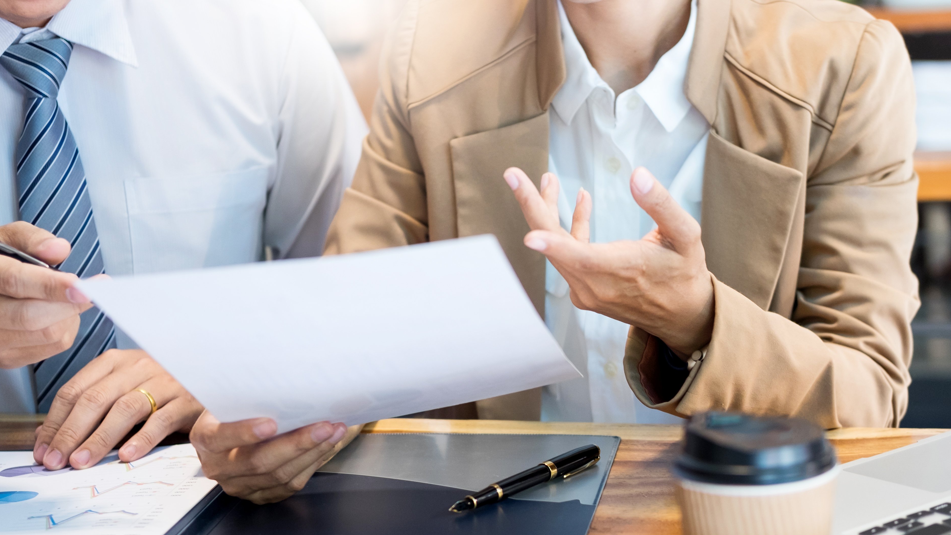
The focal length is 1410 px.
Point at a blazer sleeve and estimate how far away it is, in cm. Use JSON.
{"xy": [833, 279], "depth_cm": 114.1}
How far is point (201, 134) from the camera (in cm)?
141.8
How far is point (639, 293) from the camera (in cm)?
91.9
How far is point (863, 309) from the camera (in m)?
1.12
